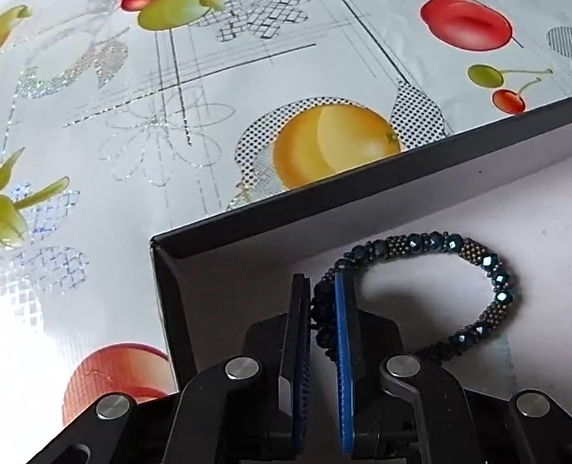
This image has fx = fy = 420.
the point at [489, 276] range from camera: 0.133 meters
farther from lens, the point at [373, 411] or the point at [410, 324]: The point at [410, 324]
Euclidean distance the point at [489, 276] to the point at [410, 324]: 0.033 meters
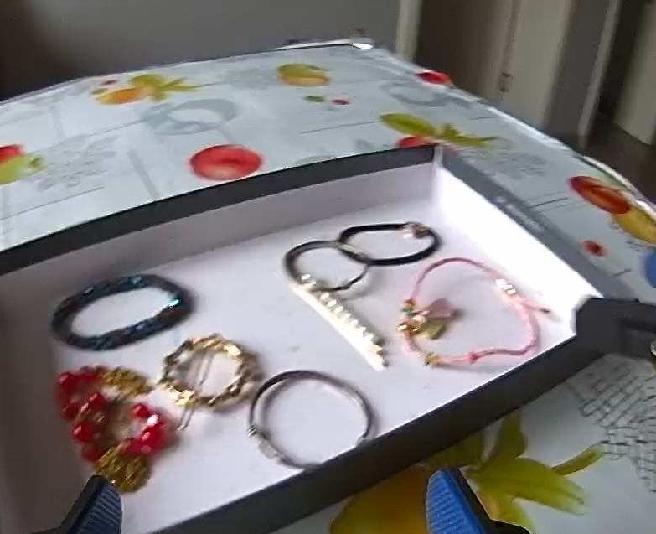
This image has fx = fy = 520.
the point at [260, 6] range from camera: 1.387 meters
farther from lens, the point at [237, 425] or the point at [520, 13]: The point at [520, 13]
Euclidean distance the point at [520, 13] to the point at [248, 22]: 1.430 meters
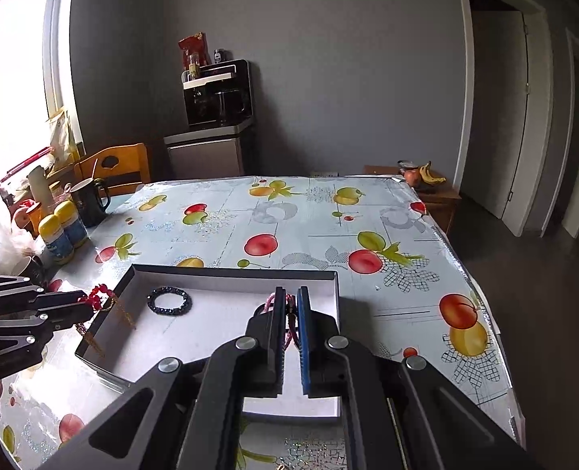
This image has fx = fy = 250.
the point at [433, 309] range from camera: 0.266 meters
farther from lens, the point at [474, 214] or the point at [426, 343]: The point at [474, 214]
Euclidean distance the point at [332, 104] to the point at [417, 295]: 1.236 meters
